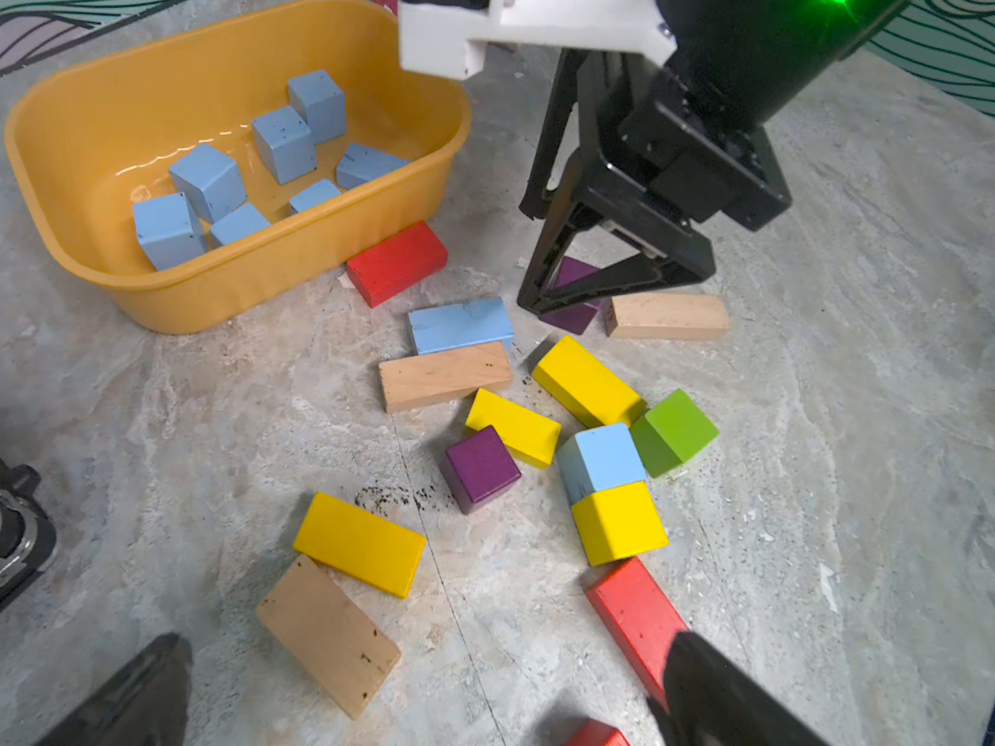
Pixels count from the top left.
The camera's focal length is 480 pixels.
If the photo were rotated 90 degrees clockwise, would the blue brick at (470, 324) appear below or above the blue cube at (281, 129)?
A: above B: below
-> B
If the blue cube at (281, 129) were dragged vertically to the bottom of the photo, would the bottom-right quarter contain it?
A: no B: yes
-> A
